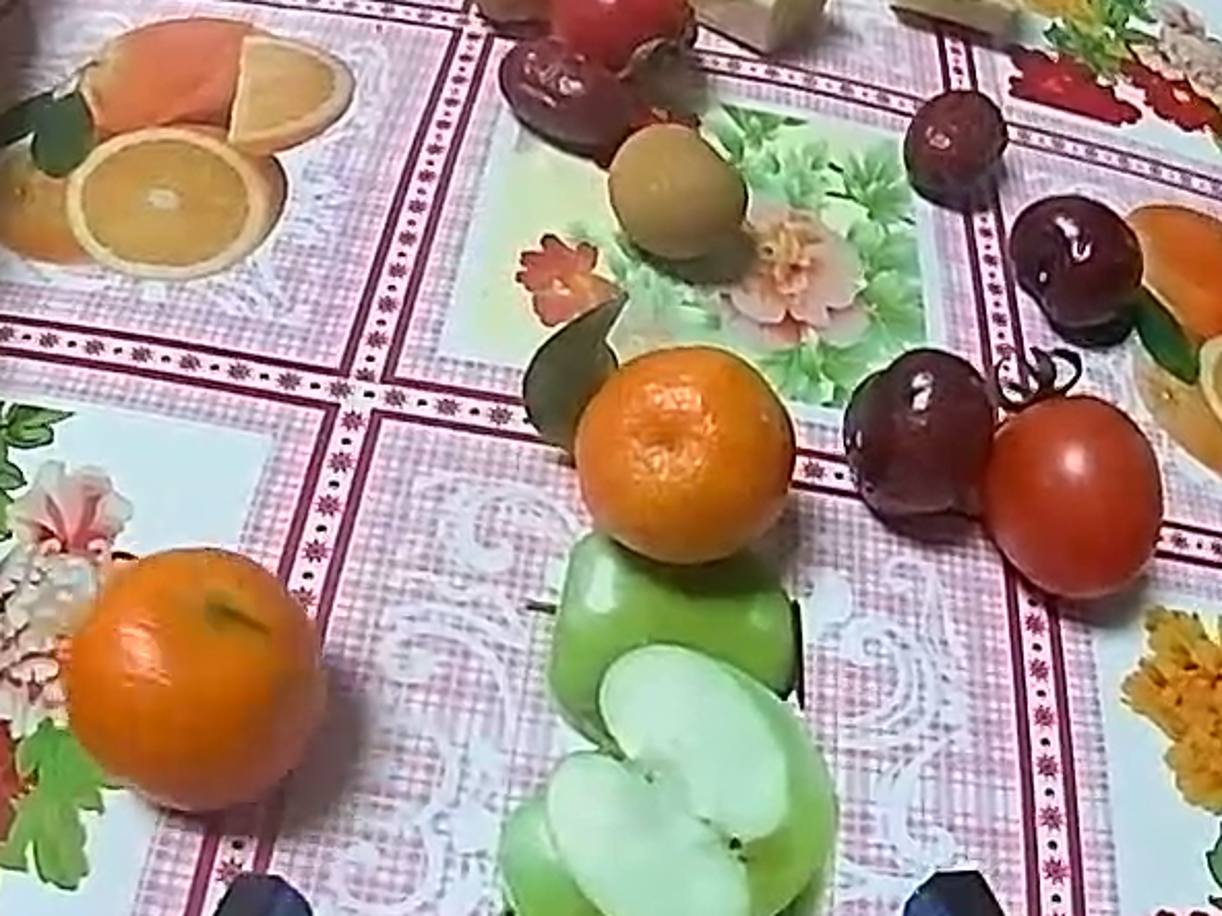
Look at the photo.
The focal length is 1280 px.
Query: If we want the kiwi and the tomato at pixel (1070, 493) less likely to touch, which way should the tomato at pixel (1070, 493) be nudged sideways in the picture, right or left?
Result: right
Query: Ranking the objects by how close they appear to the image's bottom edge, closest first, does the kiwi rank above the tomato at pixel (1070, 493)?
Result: no
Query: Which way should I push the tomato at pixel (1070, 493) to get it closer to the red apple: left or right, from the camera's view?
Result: left
